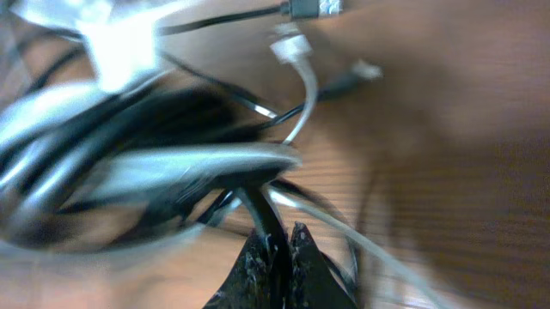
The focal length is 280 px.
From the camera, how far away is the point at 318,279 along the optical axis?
62 millimetres

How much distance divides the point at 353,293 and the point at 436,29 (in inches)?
5.27

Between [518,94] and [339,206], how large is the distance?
8.9 centimetres

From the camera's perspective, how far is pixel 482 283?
10.2 cm

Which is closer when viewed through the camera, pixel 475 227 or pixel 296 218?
pixel 475 227

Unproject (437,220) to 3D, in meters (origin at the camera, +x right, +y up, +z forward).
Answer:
(0.069, -0.028, 0.116)

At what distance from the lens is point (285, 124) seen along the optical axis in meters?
0.190

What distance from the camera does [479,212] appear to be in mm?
107

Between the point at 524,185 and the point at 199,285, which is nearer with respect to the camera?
the point at 524,185

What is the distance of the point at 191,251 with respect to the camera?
23.9 cm

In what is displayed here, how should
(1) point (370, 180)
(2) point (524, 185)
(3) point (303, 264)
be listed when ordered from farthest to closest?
1. (1) point (370, 180)
2. (2) point (524, 185)
3. (3) point (303, 264)

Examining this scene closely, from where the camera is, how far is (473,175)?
11.0 centimetres

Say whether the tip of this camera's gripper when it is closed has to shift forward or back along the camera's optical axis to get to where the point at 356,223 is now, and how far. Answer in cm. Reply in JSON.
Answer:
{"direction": "forward", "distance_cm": 4.6}

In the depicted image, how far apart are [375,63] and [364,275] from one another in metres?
0.110

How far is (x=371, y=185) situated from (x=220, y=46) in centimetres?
21.1

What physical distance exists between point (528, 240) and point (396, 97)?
0.078 meters

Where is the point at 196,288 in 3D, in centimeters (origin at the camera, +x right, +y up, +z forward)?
(-6.1, -11.0, 22.4)

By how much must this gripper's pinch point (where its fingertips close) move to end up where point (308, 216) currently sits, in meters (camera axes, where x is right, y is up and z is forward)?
(0.021, -0.002, 0.067)

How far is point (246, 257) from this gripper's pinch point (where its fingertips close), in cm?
2.4

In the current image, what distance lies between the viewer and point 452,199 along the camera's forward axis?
11.4 cm

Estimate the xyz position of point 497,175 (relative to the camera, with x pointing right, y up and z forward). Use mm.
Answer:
(86, -8, 105)

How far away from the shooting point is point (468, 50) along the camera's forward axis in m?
0.121

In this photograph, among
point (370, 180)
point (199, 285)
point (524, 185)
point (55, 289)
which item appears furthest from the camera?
point (55, 289)

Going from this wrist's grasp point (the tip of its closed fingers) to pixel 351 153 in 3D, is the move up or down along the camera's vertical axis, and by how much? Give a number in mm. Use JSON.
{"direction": "up", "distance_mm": 35}

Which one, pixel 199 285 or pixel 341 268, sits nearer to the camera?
pixel 341 268

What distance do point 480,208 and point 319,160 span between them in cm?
8.1

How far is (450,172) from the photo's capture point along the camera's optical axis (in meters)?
0.116
